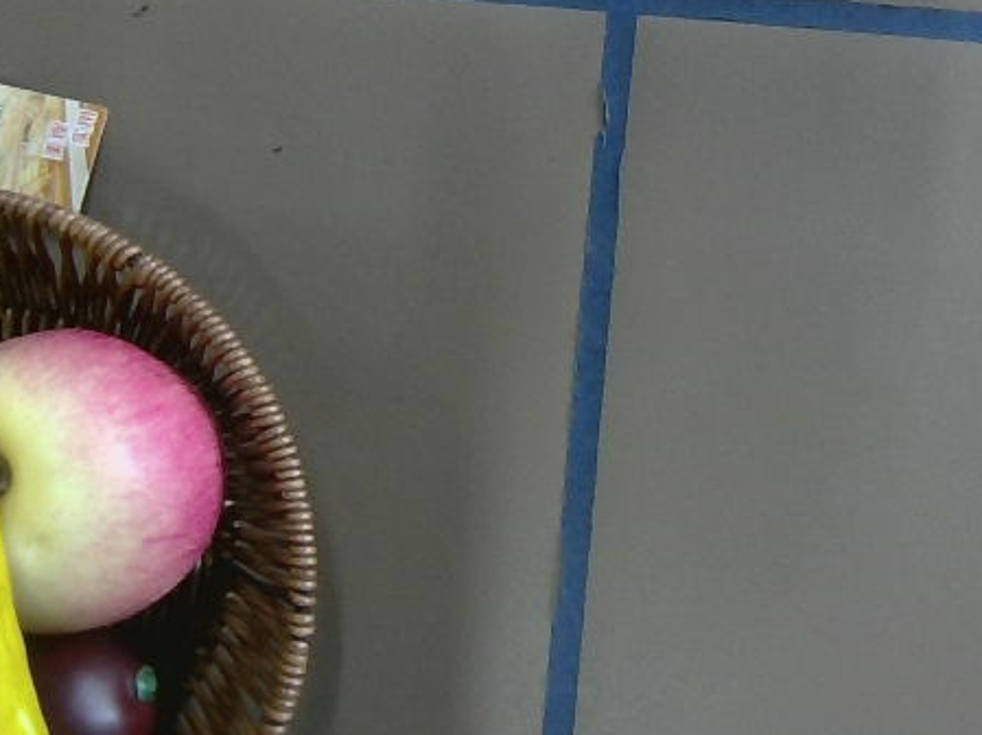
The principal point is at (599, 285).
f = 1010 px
Input: Report x, y, z in meters for the pink apple, relative to the camera, with axes x forward, y right, z up.
Output: (0.260, -0.128, -0.039)
